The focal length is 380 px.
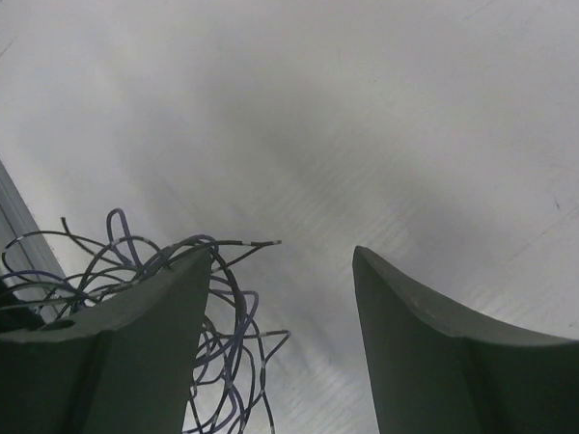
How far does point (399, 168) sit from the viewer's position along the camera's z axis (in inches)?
7.26

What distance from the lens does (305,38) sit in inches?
8.31

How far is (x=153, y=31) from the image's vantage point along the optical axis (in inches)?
9.65

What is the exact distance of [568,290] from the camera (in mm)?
156

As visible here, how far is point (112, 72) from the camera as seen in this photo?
0.821ft

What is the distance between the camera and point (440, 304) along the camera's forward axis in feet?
0.301

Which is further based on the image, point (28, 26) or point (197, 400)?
point (28, 26)

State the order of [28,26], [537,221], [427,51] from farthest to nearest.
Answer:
[28,26], [427,51], [537,221]

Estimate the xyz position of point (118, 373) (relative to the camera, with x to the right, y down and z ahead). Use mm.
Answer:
(-31, 28, 66)

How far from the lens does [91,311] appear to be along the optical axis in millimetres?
85

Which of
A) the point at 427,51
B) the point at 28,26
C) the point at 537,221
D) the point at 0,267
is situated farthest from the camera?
the point at 28,26

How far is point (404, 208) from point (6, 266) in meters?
0.261

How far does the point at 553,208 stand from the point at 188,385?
0.163 m

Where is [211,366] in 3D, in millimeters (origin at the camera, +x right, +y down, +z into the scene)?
(-41, 79, 197)

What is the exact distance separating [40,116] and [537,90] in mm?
307

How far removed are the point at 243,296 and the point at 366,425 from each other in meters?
0.083

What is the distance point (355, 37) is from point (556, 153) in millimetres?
113

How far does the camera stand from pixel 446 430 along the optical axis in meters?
0.070

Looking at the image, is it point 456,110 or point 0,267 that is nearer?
point 456,110

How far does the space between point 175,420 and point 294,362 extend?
92mm

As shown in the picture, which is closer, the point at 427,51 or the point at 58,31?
the point at 427,51

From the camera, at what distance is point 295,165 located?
7.89 inches

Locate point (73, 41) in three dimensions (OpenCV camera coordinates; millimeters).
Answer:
(-155, -126, 266)
